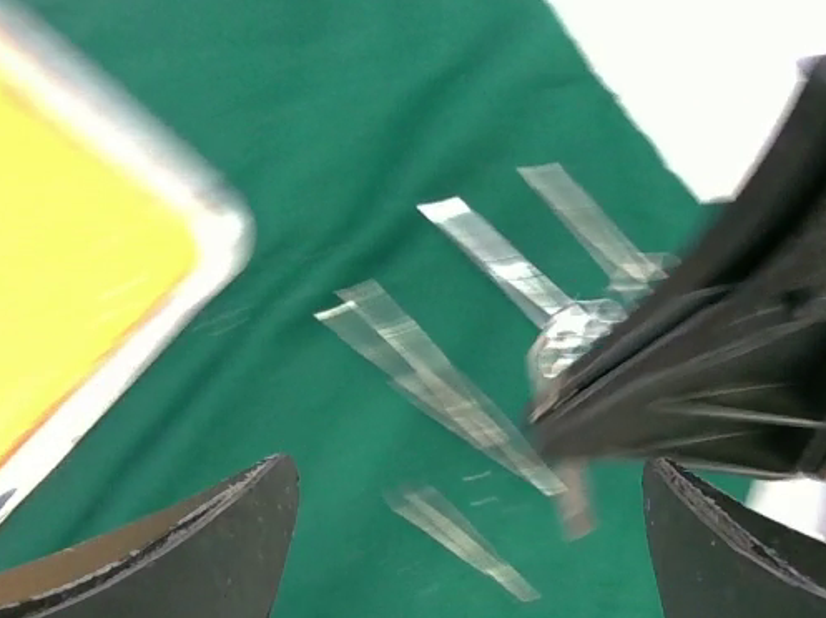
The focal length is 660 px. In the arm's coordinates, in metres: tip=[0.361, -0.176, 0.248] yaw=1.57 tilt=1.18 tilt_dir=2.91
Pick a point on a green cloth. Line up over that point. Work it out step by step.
Green cloth: at (351, 107)
Going straight down, the gripper lands at: (275, 513)
Error right in the image ≈ 0.024 m
Error up in the image ≈ 0.255 m
Image right, in the arm's axes = (cos(yaw), sin(yaw)) = (cos(1.57), sin(1.57)) = (0.001, 1.000)
Image up, in the arm's axes = (-sin(yaw), cos(yaw)) = (-1.000, 0.001)
Move = error right × image right + error up × image up = 0.024 × (0.001, 1.000) + 0.255 × (-1.000, 0.001) = (-0.255, 0.024) m
Target = tip + move = (0.361, -0.176) + (-0.255, 0.024) = (0.106, -0.152) m
Length of the move = √((-0.255)² + 0.024²) = 0.256 m
Lined up already (within 0.02 m)? 0.256 ≥ 0.02, so no
